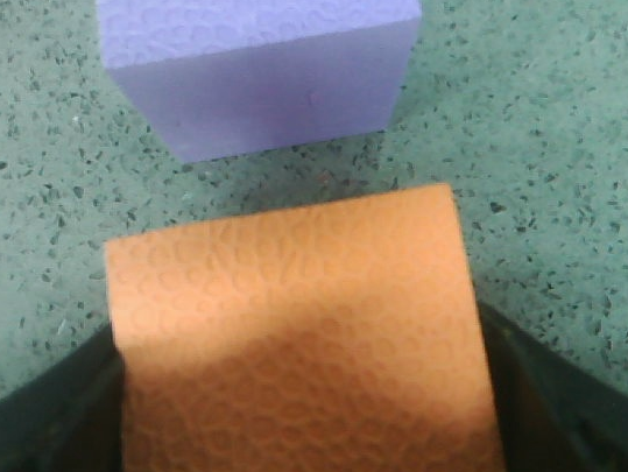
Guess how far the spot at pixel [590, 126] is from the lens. Maybe 16.4 cm.
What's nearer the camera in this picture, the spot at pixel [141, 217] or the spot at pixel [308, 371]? Going with the spot at pixel [308, 371].
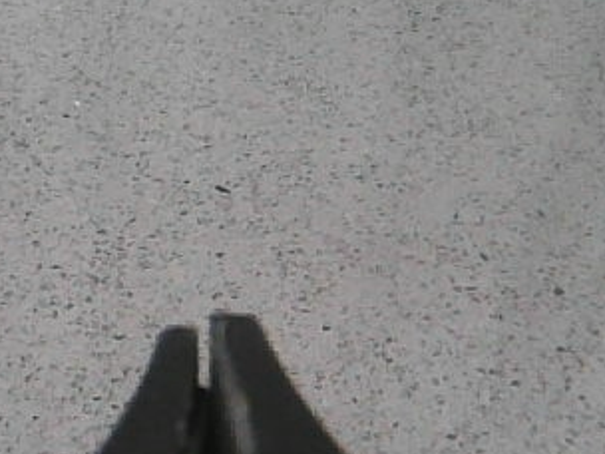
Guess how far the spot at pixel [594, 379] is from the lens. Maybe 33.6 cm.
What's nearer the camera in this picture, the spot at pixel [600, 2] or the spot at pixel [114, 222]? Going with the spot at pixel [114, 222].
